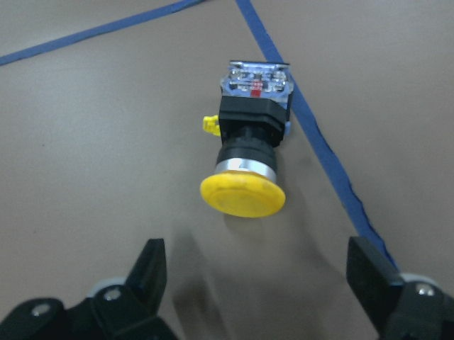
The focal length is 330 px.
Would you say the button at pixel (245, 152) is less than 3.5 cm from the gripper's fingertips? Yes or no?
no
